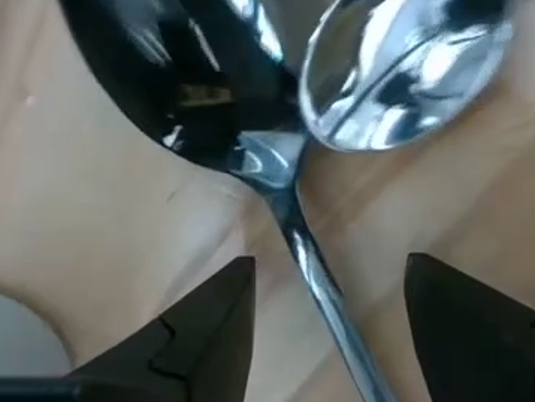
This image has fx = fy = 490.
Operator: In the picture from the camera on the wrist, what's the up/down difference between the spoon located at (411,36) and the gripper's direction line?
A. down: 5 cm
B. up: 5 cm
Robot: B.
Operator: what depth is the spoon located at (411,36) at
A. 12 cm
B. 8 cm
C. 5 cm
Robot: B.
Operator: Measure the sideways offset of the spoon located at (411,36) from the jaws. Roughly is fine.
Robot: right: 1 cm
